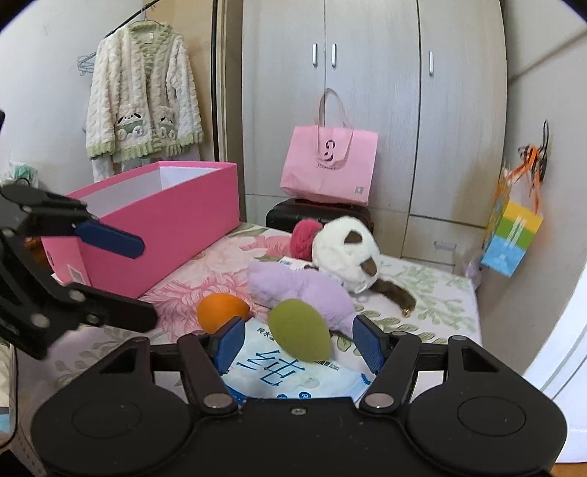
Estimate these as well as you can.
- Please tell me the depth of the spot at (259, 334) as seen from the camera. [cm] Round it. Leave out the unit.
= 23
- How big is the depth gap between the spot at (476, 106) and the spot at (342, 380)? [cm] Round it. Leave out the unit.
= 52
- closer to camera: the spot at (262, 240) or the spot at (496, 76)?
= spot at (262, 240)
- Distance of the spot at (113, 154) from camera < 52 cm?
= no
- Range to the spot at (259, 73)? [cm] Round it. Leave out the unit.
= 90
